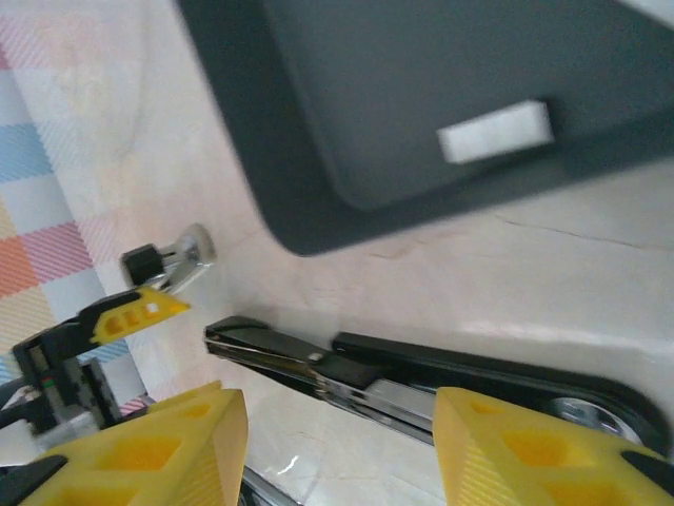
For pixel [354, 43] and the dark tray near [317, 158], whose distance to the camera is larger?
Answer:
The dark tray near [317, 158]
What distance is the stapler near [421, 373] from the camera at in cm?
Answer:
18.7 cm
Camera-to-pixel [554, 277] range in cm?
Answer:
13.8 cm
Which has the larger depth value, pixel [164, 70] or pixel [114, 280]?
Answer:
Pixel [114, 280]
From where this photo was taken, how far away is pixel [452, 263] in cm?
Answer:
16.6 cm
